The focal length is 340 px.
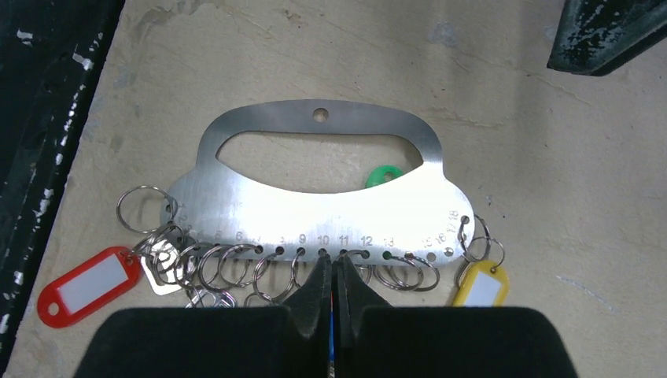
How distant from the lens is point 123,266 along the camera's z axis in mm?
162

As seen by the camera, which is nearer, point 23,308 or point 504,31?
point 23,308

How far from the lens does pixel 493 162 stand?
0.19 metres

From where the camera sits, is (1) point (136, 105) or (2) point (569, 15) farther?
(1) point (136, 105)

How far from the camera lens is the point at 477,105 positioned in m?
0.19

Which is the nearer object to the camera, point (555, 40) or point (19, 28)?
point (555, 40)

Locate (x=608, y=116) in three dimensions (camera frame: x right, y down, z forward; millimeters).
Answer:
(157, -45, 197)

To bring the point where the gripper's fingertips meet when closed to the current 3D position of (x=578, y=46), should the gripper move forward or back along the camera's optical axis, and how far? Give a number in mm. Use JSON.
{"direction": "back", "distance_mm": 46}

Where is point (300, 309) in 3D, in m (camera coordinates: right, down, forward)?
(-0.009, 0.028, 0.083)

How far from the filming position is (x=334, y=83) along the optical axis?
18.8 cm

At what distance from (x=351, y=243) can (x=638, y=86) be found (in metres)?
0.20

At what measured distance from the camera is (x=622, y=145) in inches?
7.66

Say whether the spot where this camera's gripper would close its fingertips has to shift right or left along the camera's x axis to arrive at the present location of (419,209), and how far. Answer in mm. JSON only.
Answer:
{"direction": "right", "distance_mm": 42}

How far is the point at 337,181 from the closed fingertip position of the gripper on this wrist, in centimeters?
4.4

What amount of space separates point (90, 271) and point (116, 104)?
0.279 ft

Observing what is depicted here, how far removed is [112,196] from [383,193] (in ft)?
0.45

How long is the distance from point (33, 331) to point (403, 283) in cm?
17.4

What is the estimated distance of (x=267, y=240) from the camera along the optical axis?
16.7 centimetres

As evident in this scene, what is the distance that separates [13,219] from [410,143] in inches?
7.82

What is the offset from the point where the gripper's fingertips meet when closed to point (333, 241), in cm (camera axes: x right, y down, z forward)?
(-0.1, -0.3, 2.0)

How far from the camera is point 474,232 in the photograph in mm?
179

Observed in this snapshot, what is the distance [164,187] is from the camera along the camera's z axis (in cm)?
17.1

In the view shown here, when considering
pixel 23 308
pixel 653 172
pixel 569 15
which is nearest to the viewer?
pixel 569 15

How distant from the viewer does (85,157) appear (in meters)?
0.17

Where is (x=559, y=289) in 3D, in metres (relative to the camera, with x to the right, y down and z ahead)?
(0.115, 0.050, 0.177)

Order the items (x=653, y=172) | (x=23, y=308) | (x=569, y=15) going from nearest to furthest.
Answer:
(x=569, y=15) < (x=23, y=308) < (x=653, y=172)

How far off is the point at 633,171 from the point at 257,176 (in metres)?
0.21
